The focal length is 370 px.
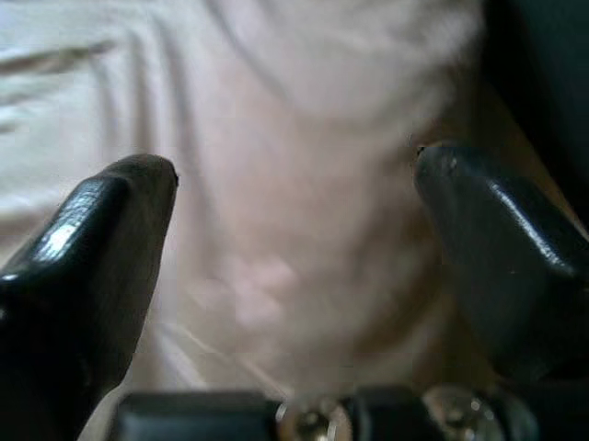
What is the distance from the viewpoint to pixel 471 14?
309 millimetres

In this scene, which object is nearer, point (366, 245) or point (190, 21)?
point (366, 245)

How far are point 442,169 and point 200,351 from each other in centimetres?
12.2

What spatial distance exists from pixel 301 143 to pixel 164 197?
147 millimetres

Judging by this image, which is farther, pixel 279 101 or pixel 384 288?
pixel 279 101

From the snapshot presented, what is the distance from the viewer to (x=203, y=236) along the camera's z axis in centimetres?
19.3

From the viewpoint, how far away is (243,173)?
219 millimetres

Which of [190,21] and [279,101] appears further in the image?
[190,21]

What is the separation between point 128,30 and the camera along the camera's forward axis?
1.246ft

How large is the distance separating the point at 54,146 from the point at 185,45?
0.15m

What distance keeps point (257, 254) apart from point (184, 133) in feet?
0.40

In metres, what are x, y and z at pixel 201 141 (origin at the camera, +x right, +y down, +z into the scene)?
(-0.062, -0.050, 0.247)

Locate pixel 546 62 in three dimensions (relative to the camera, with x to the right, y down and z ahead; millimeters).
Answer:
(239, -148, 349)

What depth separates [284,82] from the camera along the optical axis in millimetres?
273

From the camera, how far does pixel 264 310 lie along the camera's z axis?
16.2 cm

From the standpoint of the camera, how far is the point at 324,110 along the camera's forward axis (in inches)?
9.59

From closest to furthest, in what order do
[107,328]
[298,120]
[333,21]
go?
[107,328] → [298,120] → [333,21]

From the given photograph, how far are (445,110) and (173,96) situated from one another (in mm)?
200

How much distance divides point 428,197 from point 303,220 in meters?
0.10

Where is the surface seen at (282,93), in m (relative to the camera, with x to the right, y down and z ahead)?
(-0.008, -0.089, 0.265)

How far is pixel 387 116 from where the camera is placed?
230mm

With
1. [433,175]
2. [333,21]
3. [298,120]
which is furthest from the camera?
[333,21]

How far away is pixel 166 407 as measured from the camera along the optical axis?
4.3 cm
